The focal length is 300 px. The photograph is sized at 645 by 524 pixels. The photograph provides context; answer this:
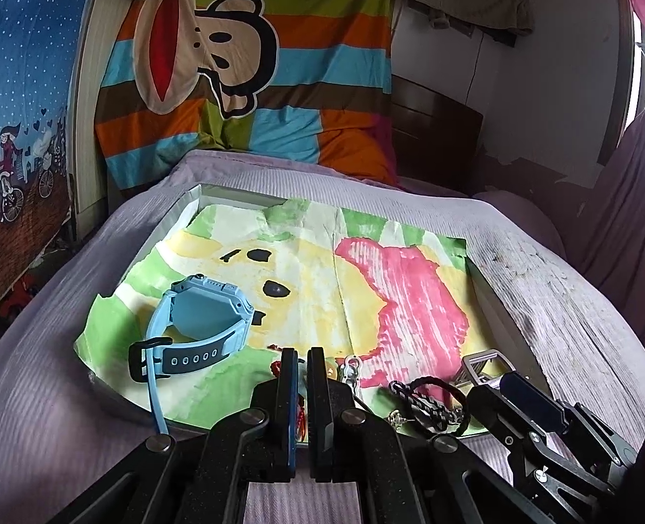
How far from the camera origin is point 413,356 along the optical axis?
0.232m

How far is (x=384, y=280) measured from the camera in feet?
1.009

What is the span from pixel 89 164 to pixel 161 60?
0.512 meters

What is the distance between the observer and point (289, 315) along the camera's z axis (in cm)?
22.8

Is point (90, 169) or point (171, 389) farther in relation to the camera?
point (90, 169)

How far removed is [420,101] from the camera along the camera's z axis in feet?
4.625

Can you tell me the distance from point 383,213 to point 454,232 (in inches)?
4.99

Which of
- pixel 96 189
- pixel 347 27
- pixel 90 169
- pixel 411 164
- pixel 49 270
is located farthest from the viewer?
pixel 411 164

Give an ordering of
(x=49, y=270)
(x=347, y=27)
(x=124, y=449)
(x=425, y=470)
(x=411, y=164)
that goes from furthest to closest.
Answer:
(x=411, y=164), (x=347, y=27), (x=49, y=270), (x=124, y=449), (x=425, y=470)

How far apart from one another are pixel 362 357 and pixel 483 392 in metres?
0.102

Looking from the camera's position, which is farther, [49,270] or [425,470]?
[49,270]

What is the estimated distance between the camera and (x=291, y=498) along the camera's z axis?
0.393ft

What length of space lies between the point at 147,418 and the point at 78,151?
3.928 feet

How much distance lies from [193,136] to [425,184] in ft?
3.711

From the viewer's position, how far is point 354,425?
6.9cm

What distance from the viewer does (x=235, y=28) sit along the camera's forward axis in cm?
100.6

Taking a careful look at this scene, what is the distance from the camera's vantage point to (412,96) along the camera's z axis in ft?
4.570

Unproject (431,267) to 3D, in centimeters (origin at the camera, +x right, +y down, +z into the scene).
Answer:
(13.0, 0.6, 34.2)

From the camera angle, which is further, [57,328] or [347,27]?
[347,27]

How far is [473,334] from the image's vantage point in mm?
285

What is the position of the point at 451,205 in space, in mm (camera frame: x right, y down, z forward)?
(236, -105, 512)

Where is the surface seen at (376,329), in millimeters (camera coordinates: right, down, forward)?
(46, 56, 246)

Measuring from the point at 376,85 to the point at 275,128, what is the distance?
0.571m
